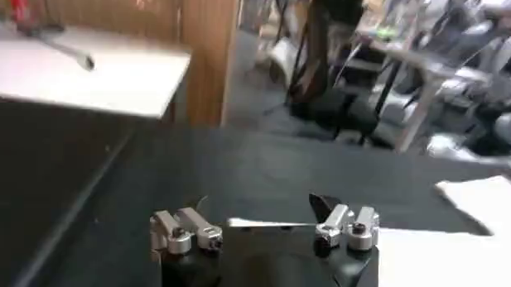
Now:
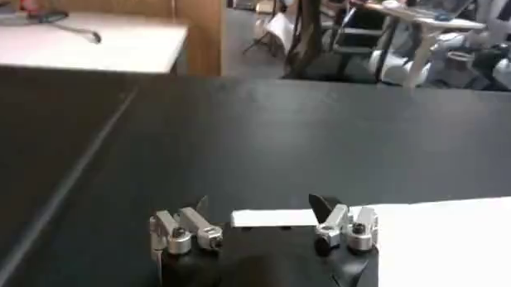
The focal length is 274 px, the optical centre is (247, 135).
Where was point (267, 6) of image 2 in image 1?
[272, 29]
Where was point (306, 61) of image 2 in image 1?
[310, 96]
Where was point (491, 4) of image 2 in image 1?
[494, 58]
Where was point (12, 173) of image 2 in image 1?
out of view
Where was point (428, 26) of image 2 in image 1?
[432, 74]
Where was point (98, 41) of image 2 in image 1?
[90, 67]
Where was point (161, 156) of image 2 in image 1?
[147, 255]
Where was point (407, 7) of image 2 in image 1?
[413, 52]
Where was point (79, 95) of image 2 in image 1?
[57, 144]
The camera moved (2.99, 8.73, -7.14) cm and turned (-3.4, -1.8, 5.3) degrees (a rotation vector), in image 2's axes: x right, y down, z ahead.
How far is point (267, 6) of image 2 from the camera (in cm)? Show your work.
In image 1: (272, 29)
Lens distortion: small
Without the rotation = (272, 29) rotated by (3.4, 1.8, -5.3) degrees = (270, 7)
Parallax in x = 270 - 267 = 3 px, too small to triangulate
Estimated depth ≈ 499.3 cm
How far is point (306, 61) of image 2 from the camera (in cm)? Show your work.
In image 1: (310, 96)
Lens distortion: small
Without the rotation = (310, 96) rotated by (3.4, 1.8, -5.3) degrees = (315, 73)
Parallax in y = 73 - 61 = 12 px
Pixels from centre = 73 - 135 = -62 px
Depth = (focal length · move down - pixels from centre · move ahead) / parallax = (274 · 8.73 - (-62) · (-7.14)) / 12 = (2392.02 - 442.68) / 12 = 1949.34 / 12 = 162.4 cm
